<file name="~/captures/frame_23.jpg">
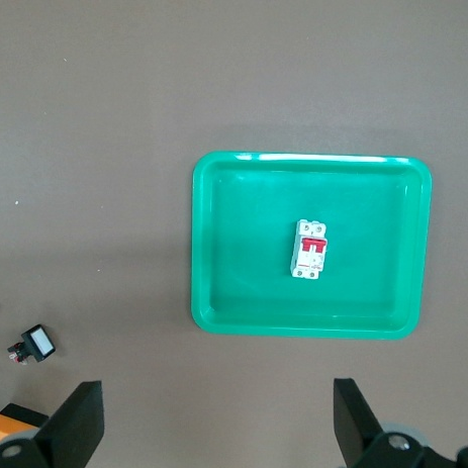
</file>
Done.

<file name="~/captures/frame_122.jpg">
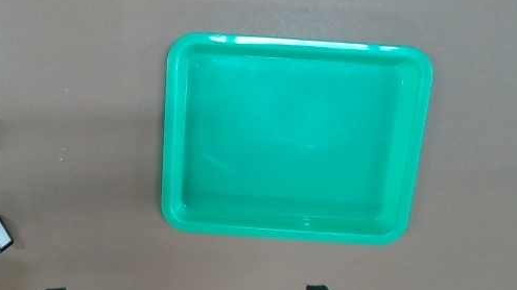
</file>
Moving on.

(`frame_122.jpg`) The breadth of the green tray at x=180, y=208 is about 13.2 inches.
